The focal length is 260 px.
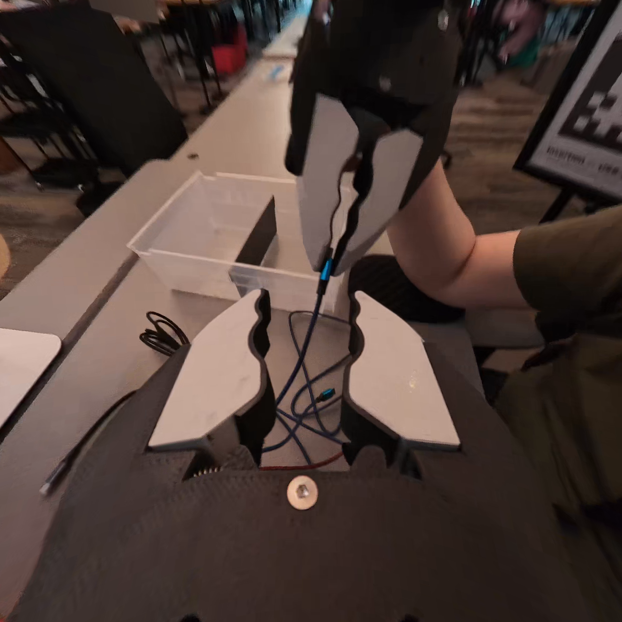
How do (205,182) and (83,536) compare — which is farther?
(205,182)

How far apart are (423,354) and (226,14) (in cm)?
545.1

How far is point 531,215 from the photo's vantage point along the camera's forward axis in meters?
1.681

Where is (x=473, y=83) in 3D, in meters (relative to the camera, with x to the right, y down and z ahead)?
(1.995, -2.789, 3.198)

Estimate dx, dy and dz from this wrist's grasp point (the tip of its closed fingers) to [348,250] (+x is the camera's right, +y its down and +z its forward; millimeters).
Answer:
(23, -27, 14)

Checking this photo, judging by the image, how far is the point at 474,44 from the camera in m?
1.629

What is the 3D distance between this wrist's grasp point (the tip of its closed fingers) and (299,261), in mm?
348

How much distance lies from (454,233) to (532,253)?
0.273ft

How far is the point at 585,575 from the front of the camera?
0.880 ft

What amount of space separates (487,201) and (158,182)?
199.6cm

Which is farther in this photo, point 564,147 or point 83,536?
point 564,147

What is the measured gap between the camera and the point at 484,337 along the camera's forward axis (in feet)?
1.660

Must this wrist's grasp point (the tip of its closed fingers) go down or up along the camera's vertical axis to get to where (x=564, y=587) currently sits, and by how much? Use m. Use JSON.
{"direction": "down", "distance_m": 0.054}

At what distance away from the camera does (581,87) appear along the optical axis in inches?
19.38

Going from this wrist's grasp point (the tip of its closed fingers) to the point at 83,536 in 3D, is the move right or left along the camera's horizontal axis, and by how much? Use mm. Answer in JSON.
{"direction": "left", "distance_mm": 41}

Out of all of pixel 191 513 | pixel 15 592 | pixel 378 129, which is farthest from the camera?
pixel 15 592

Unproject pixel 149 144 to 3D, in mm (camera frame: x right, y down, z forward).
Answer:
(-542, -559, 875)

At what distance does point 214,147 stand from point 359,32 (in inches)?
33.97

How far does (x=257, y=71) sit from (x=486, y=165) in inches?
71.74

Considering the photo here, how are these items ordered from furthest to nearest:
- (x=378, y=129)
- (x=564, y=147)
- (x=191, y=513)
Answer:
(x=564, y=147) → (x=378, y=129) → (x=191, y=513)

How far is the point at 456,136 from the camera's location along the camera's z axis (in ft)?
7.787

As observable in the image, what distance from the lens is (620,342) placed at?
0.859 feet

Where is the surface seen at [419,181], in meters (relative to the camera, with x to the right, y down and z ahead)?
(0.064, -0.077, 0.155)

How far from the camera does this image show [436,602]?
1.50 inches

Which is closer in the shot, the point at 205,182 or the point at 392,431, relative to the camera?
the point at 392,431

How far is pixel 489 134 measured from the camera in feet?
7.794

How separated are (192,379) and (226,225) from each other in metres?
0.521
